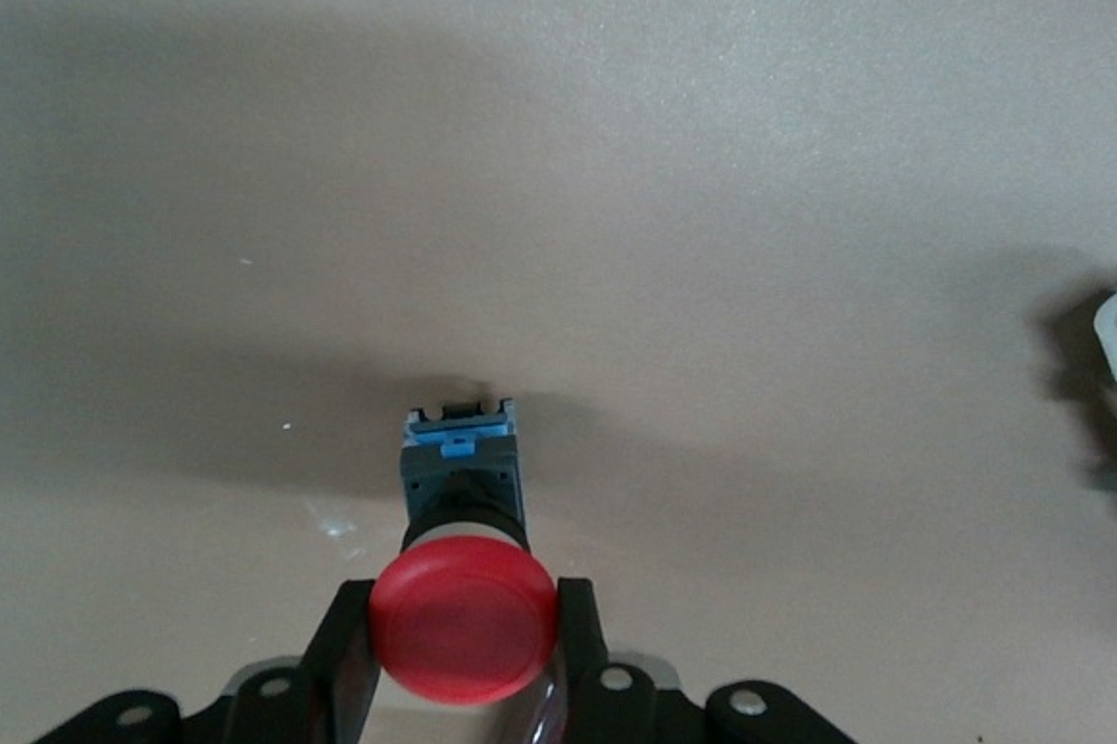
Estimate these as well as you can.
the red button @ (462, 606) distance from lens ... 14.2cm.
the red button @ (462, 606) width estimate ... 3.5cm.
